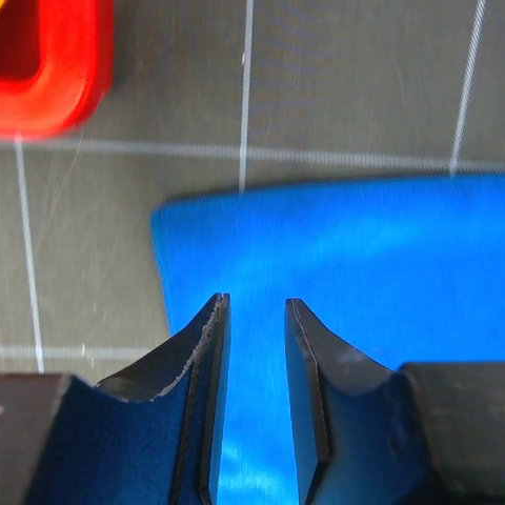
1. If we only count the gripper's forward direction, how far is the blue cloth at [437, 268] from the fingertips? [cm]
5.0 cm
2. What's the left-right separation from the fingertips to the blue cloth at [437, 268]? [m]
0.093 m right
